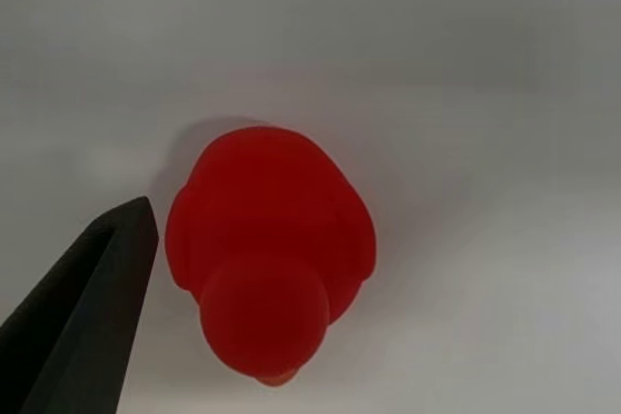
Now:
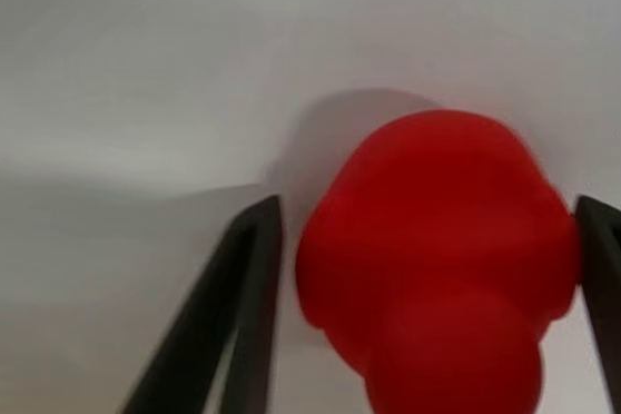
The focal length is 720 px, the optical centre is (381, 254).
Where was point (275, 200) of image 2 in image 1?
[144, 201]
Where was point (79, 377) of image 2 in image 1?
hidden
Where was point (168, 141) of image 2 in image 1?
[69, 164]
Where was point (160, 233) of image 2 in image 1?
[71, 231]
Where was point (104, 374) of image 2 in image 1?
hidden
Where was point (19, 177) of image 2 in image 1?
out of view
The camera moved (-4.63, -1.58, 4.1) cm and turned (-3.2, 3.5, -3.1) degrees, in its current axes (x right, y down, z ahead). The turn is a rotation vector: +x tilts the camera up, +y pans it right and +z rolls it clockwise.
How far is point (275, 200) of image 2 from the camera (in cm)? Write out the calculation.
In image 1: (144, 201)
Lens distortion: small
With the camera's turn undone = (144, 201) rotated by (3.2, -3.5, 3.1) degrees = (97, 144)
Parallax in x = 97 - 275 = -178 px
Pixels from centre = 97 - 381 = -284 px
Depth = (focal length × move right - pixels from centre × move ahead) / parallax = (720 × (-4.63) - (-284) × 4.1) / (-178) = (-3333.6 - (-1164.4)) / (-178) = -2169.2 / (-178) = 12.2 cm
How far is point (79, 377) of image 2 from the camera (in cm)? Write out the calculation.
In image 1: hidden, so can't triangulate
Depth ≈ 14.1 cm
